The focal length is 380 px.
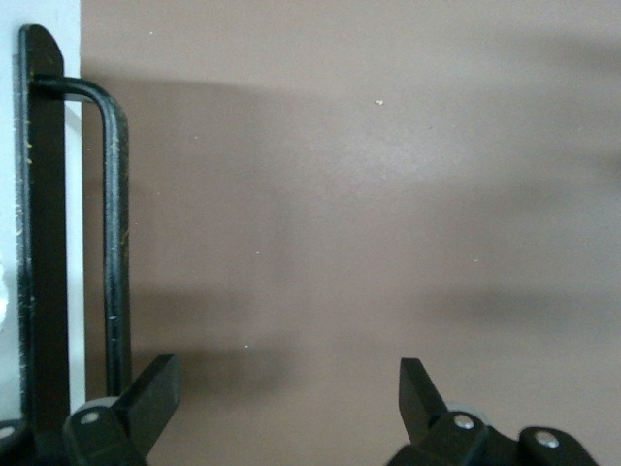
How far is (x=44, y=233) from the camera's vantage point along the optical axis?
0.541 feet

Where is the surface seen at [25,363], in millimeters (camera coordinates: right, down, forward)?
(-120, 53, 155)

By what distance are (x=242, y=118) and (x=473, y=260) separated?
0.782 ft

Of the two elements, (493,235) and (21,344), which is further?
(493,235)

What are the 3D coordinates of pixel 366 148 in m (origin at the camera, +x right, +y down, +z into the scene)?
(0.046, -0.077, 0.326)

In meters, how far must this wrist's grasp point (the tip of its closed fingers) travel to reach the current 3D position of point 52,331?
0.11

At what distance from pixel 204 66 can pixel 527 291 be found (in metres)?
0.35

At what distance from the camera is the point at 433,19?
329 millimetres

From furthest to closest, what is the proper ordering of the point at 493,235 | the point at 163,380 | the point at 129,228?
the point at 493,235
the point at 129,228
the point at 163,380

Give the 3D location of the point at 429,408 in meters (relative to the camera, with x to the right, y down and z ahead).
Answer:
(0.036, 0.053, 0.115)

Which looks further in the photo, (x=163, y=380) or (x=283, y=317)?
(x=283, y=317)

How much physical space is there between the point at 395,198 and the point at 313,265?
3.63 inches

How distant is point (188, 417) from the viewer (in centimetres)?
31.5

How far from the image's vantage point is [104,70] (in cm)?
30.3

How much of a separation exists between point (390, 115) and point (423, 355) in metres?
0.21

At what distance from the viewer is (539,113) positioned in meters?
0.34

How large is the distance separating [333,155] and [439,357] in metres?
0.20

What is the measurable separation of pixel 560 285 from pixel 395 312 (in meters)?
0.16

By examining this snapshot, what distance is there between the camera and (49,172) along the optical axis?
0.559 ft

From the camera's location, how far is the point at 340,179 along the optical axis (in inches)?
12.78

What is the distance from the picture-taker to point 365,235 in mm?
328

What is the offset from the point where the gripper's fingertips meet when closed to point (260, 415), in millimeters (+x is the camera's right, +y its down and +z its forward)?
(-35, 91, 157)

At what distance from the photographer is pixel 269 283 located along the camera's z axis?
32.0 centimetres

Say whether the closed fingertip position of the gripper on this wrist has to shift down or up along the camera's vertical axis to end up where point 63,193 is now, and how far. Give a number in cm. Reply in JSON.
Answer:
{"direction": "up", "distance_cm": 8.3}

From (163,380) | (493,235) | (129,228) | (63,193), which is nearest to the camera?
(163,380)

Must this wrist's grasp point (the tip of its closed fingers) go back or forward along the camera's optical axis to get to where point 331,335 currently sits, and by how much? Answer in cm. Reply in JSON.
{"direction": "forward", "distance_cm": 16.2}

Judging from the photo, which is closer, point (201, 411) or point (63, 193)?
point (63, 193)
